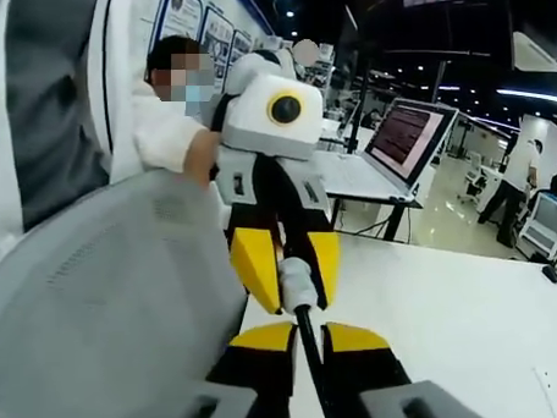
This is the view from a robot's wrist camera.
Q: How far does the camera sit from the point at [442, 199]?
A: 3.514 meters
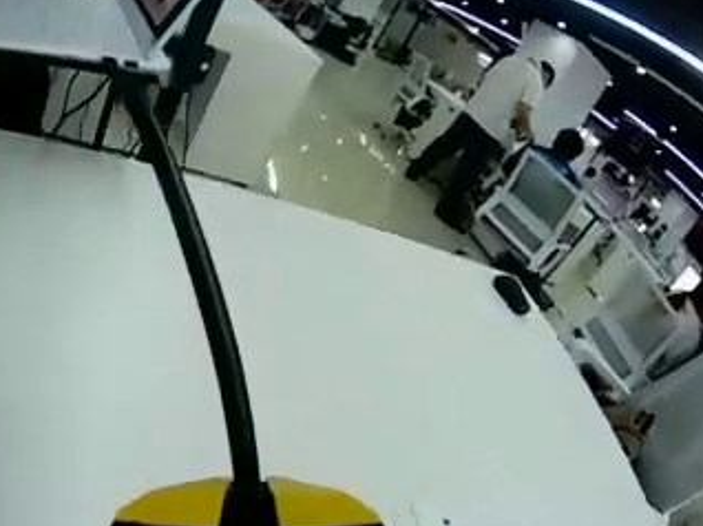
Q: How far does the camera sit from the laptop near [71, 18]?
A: 0.441 meters
